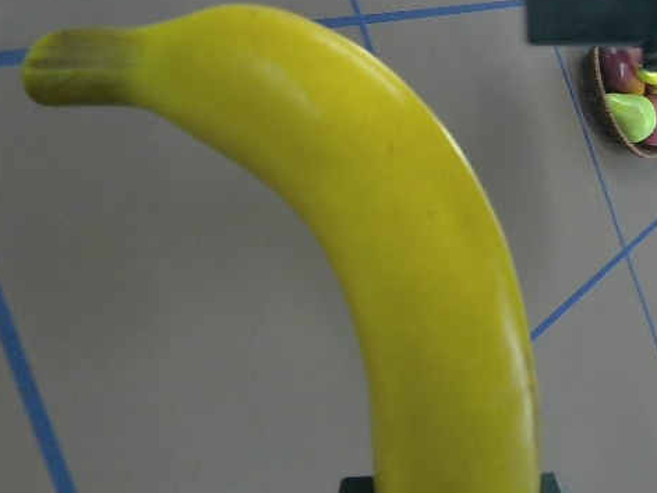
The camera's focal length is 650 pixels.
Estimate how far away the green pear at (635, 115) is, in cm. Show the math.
True size ≈ 7.2 cm
Opposite edges: (624, 93), (646, 135)
Size in the image = √((646 - 624)² + (135 - 93)²) = 47 px
Distance from the camera = focal length · true size / size in the image = 650 · 7.2 / 47 = 99.6 cm
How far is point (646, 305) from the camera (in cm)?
98.1
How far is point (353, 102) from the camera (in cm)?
13.1
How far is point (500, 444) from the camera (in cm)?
12.0
